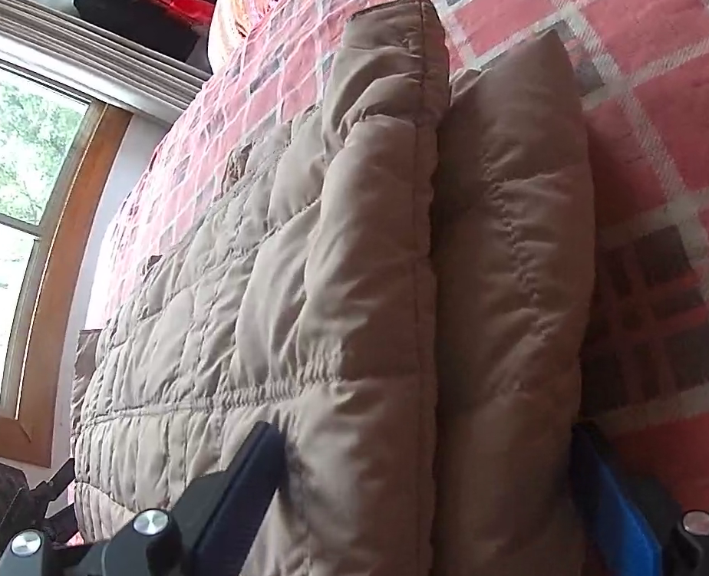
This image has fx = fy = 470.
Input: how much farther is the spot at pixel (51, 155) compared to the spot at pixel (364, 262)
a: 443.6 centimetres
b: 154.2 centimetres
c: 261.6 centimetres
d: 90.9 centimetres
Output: b
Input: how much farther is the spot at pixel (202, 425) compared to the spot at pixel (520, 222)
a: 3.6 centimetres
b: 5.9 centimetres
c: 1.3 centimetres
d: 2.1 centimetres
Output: b
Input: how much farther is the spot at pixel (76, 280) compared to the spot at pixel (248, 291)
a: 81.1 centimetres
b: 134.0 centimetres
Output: b
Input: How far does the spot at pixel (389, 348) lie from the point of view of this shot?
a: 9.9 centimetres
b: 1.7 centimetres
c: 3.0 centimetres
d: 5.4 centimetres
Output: a
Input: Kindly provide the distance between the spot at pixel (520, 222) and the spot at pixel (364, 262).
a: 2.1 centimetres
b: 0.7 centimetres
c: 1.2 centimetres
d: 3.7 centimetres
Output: d
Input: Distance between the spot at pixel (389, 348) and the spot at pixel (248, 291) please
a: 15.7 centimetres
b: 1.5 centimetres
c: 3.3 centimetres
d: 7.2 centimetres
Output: d
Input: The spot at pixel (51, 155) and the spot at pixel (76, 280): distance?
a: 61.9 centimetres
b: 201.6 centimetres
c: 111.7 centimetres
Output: a
